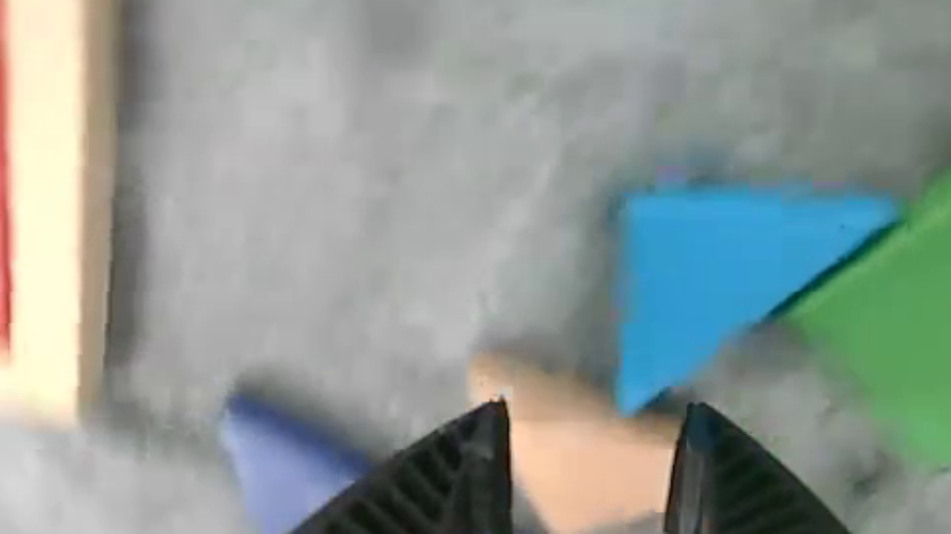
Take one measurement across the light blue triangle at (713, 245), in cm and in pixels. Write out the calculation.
Actual span ≈ 2.1 cm
Edges: (667, 185), (765, 314)
Apparent span = √((765 − 667)² + (314 − 185)²) = 162 px
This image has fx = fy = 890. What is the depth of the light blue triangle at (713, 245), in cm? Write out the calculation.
Distance from the camera = focal length × actual span ÷ apparent span = 890 × 2.1 ÷ 162 = 11.5 cm
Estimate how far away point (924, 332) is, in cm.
12.2
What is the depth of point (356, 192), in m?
0.12
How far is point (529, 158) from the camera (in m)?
0.12
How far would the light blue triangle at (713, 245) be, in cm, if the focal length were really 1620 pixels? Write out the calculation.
Distance from the camera = focal length × actual span ÷ apparent span = 1620 × 2.1 ÷ 162 = 21.0 cm
